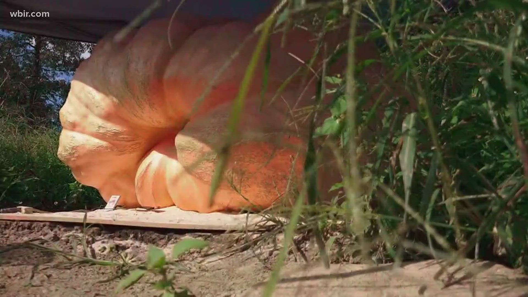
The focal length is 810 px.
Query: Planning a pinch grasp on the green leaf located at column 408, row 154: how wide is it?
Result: 4 cm
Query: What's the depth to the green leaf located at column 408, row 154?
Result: 215 cm
